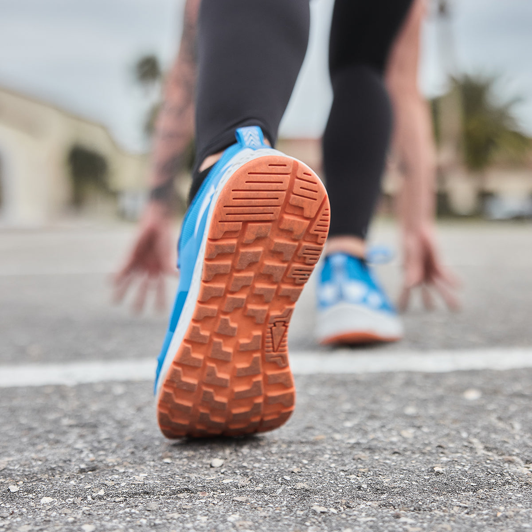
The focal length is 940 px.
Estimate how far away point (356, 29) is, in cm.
120.6
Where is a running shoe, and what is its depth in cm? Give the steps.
Position in the image: (240, 293)
Endpoints: (208, 435), (261, 131)
Span in pixels = sqrt((261 - 208)^2 + (435 - 131)^2) = 309 px
Physical span ≈ 27.0 cm
Distance = focal length * physical span / span in pixels = 940 * 27.0 / 309 = 82.1 cm
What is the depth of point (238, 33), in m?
0.873
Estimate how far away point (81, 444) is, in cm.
85.4
